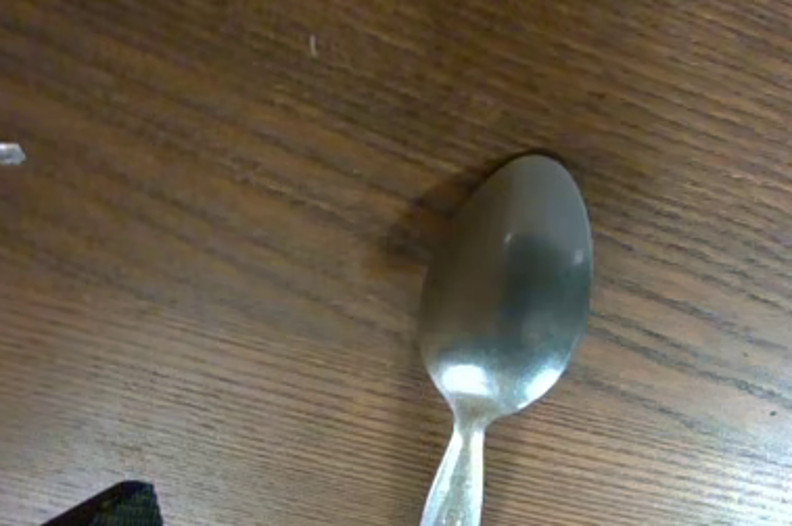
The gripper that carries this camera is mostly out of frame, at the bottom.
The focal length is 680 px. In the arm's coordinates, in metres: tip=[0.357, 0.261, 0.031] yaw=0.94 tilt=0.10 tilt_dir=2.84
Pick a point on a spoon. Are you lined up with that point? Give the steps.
Spoon: pixel (513, 266)
Where the gripper would land: (488, 416)
Offset right in the picture ≈ 0.004 m
Offset up in the picture ≈ 0.027 m
Picture right, in the arm's axes = (cos(yaw), sin(yaw)) = (cos(0.94), sin(0.94)) = (0.590, 0.808)
Picture up, in the arm's axes = (-sin(yaw), cos(yaw)) = (-0.808, 0.590)
Move = offset right × picture right + offset up × picture up = 0.004 × (0.590, 0.808) + 0.027 × (-0.808, 0.590) = (-0.019, 0.019) m
Goal = tip + move = (0.357, 0.261) + (-0.019, 0.019) = (0.338, 0.280) m
Length of the move = √((-0.019)² + 0.019²) = 0.027 m
Lined up (within 0.02 m)? 0.027 ≥ 0.02, so no
